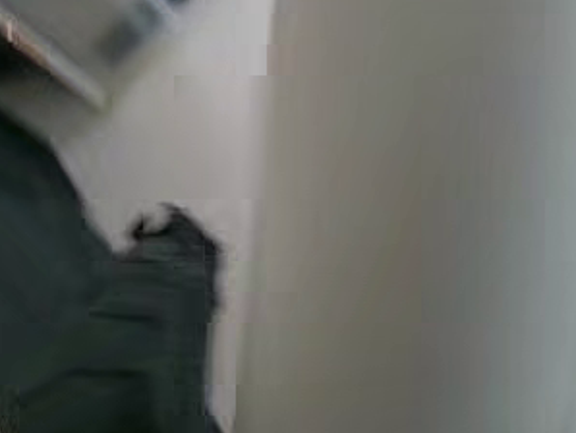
Tell me the distance from the camera to the point at <404, 236>.
57 mm
Camera-to-point at <186, 0> range?
925 mm
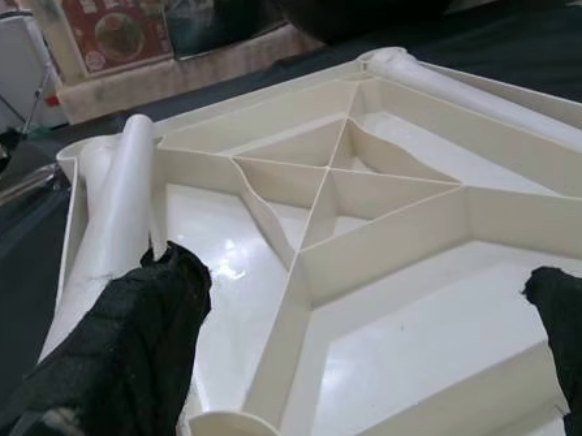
Tell me the distance from the camera to the point at <343, 249>.
259 mm
Camera-to-point at <89, 392> range?
64 mm
